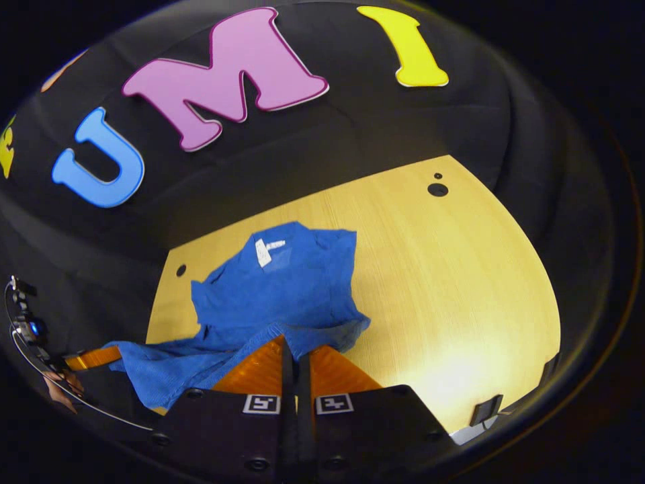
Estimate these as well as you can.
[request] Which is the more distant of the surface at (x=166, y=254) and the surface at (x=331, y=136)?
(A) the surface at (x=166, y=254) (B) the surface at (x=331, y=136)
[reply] A
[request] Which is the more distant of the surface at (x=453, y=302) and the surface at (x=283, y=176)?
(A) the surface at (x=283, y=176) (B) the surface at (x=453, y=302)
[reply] A
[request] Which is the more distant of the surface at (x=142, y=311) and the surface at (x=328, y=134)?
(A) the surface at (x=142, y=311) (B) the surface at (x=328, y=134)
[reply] A
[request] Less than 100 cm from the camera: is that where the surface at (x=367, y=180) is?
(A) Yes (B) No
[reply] A
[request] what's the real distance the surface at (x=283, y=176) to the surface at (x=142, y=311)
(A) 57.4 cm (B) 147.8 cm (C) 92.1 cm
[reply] C
